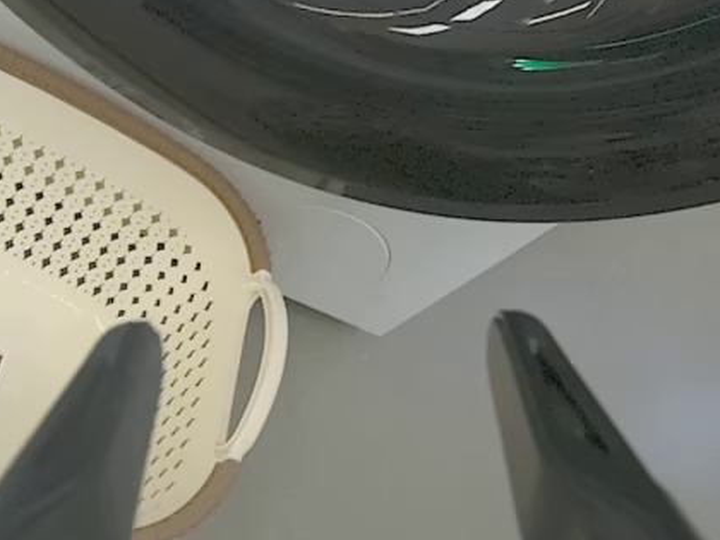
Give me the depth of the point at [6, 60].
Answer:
0.406 meters
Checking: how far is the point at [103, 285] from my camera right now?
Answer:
0.508 meters
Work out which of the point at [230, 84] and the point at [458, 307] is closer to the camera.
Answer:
the point at [230, 84]
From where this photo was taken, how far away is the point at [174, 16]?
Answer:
0.334 meters
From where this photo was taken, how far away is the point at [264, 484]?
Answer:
0.541 meters
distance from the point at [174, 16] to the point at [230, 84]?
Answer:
0.036 meters
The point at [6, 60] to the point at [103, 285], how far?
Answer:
0.155 meters
